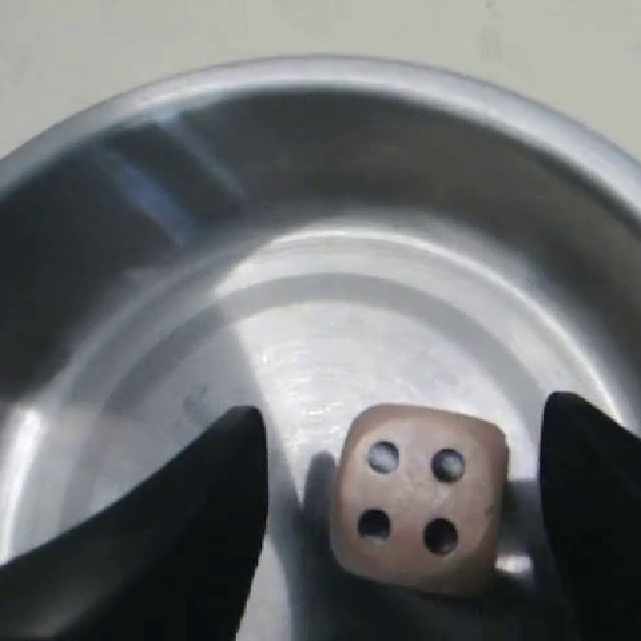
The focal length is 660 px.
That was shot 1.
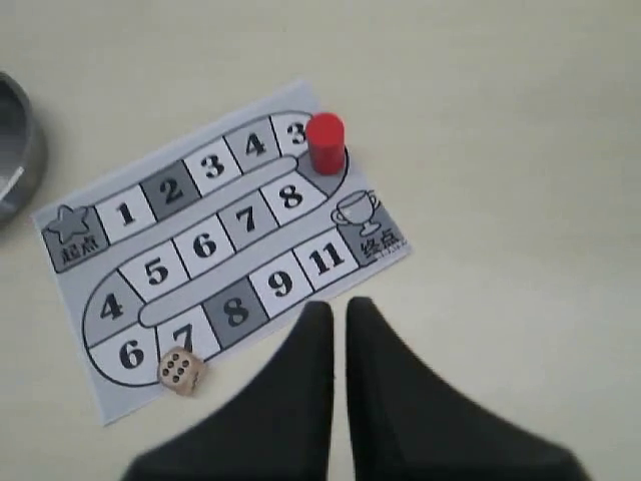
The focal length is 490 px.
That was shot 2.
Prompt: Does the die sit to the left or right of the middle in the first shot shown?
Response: right

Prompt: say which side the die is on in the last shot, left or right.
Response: left

